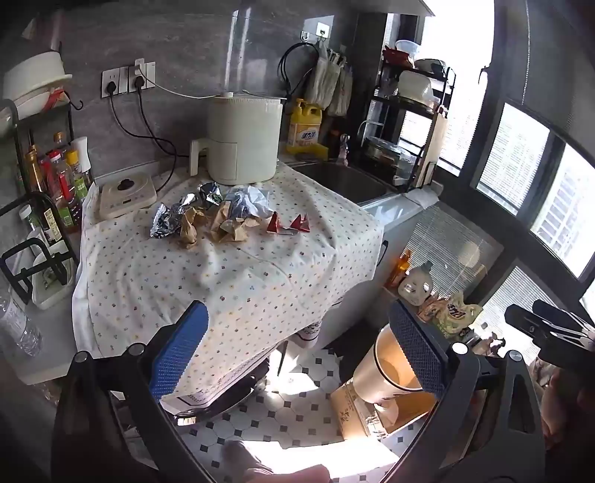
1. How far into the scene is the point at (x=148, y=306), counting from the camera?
29.6 cm
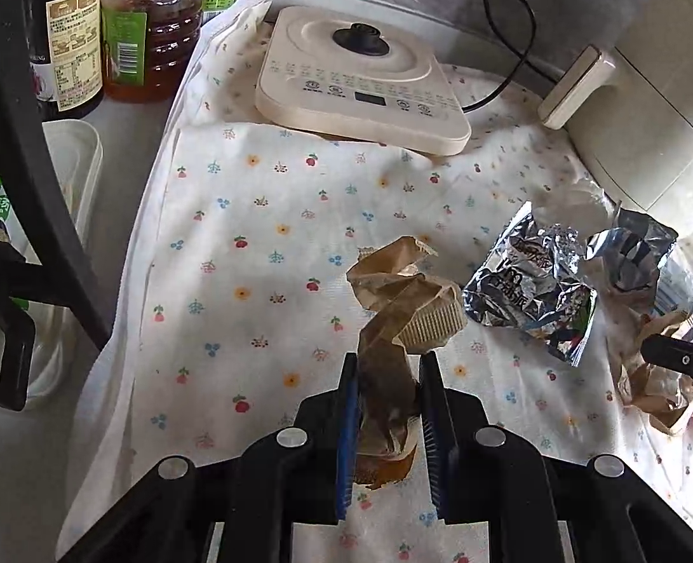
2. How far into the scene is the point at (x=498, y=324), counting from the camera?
21.7 cm
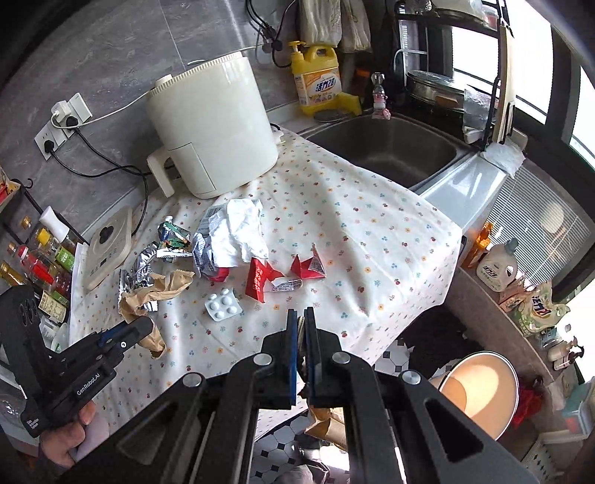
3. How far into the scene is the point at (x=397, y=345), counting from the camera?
101.8 cm
